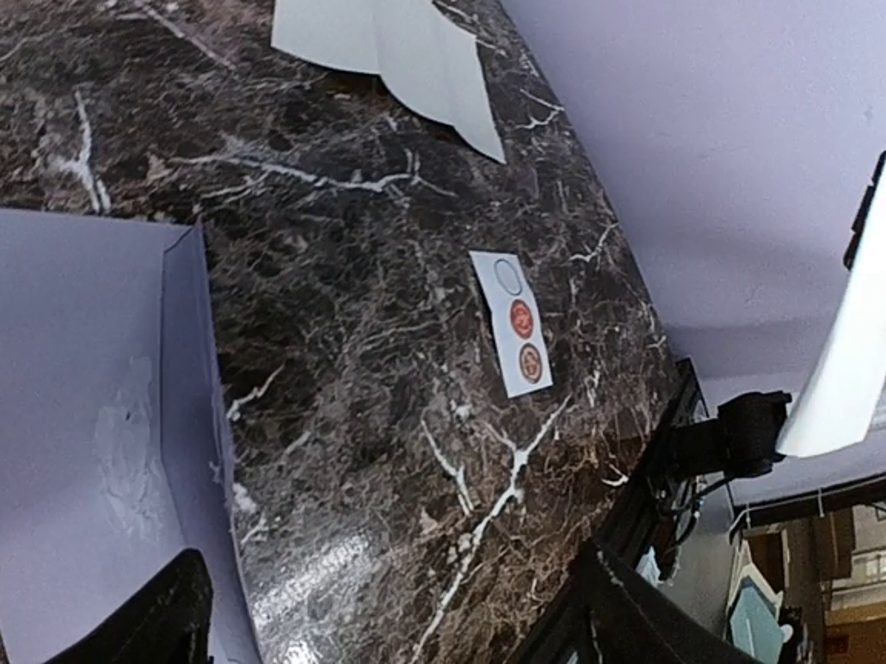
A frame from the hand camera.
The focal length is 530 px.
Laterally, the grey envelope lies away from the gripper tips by 11.6 cm to the left.
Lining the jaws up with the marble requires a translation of 15.7 cm to the left and 10.2 cm up.
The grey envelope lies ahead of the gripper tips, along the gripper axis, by 8.6 cm.
